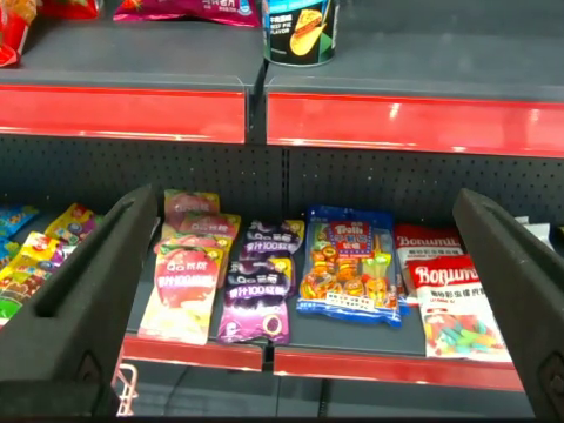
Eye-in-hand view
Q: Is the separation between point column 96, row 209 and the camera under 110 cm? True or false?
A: True.
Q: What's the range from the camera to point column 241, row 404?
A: Around 89.1 cm.
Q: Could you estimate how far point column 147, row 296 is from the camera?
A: Around 63.5 cm.
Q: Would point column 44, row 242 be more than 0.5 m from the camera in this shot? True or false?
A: True.
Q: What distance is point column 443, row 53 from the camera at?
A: Around 34.3 cm.
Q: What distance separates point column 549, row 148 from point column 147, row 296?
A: Around 58.3 cm.
